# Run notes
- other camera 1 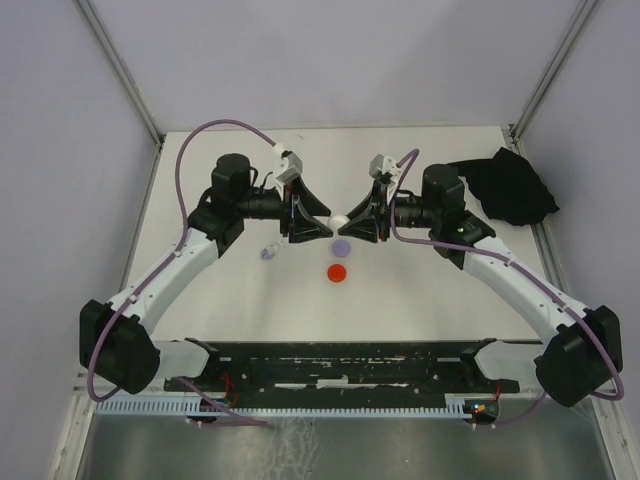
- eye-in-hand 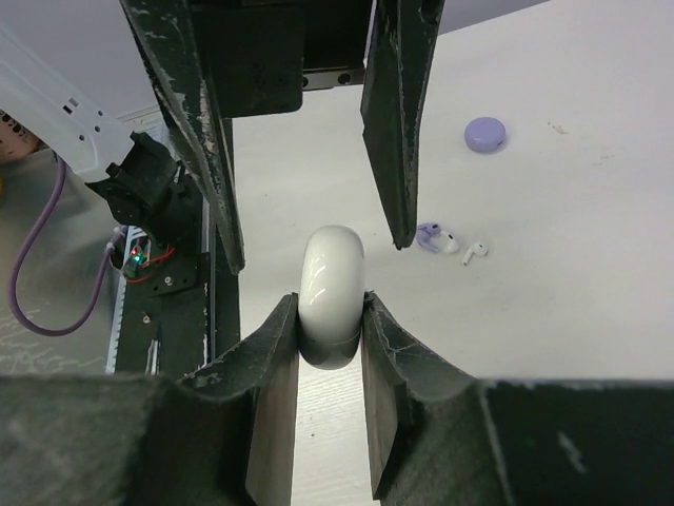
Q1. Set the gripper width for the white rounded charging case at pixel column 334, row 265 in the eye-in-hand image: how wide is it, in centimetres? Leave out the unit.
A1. 1.9

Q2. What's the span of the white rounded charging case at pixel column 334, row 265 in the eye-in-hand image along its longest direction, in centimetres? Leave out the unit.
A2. 4.5

